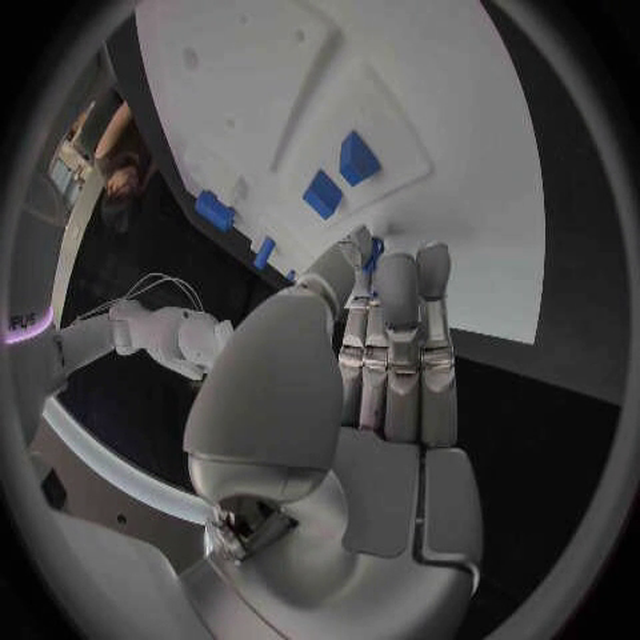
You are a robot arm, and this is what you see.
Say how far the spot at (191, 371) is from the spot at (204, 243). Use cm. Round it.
100 cm

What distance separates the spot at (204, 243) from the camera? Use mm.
1035 mm

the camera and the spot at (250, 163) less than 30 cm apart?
yes

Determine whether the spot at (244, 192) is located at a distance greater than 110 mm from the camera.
yes

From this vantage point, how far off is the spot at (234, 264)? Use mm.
1191 mm

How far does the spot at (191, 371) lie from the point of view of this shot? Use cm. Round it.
33 cm

